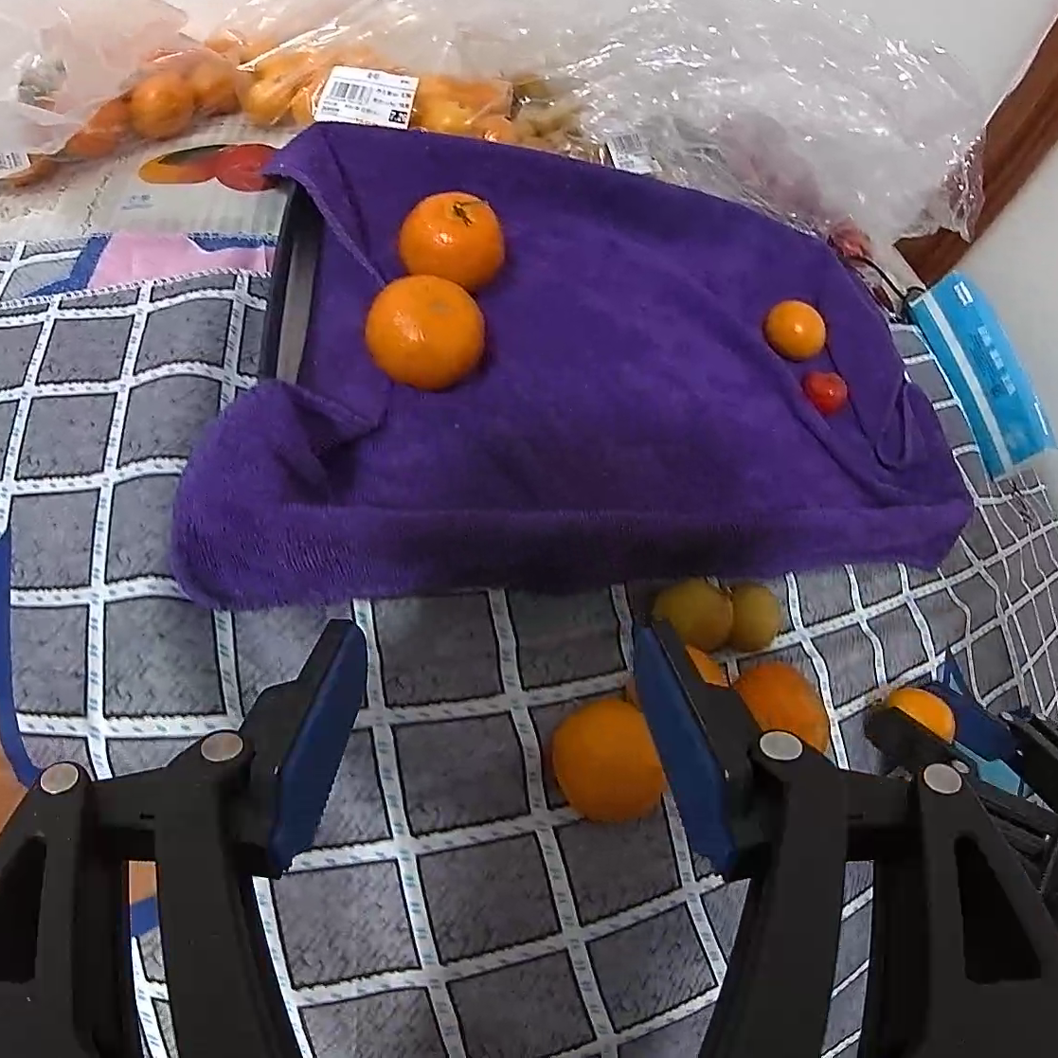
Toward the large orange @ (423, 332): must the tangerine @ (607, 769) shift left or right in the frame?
left
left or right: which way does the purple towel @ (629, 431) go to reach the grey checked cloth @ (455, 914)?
left
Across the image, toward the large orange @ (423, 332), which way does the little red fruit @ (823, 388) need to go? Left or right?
left
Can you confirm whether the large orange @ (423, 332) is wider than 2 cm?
yes
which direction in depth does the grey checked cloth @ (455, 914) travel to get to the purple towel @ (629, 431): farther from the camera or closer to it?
farther
